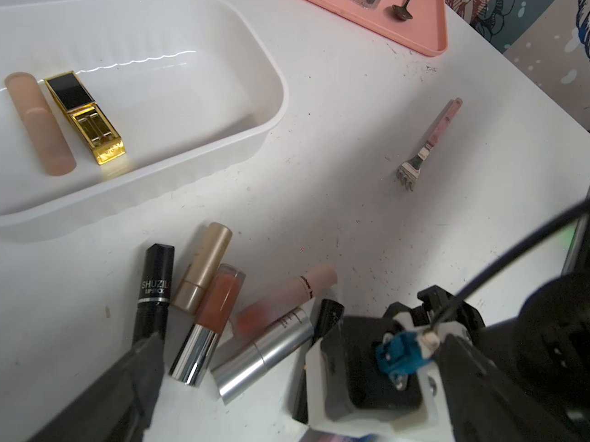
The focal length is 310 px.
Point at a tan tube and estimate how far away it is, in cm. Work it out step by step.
Position in the image: (32, 108)
Endpoints: (15, 72), (64, 174)
Span in pixels = sqrt((64 - 15)**2 + (174 - 72)**2) = 113 px
Actual span ~ 9.2 cm
Depth = focal length * actual span / span in pixels = 310 * 9.2 / 113 = 25.2 cm
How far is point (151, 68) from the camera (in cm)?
31.2
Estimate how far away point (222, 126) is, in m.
0.309
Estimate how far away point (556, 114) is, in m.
0.519
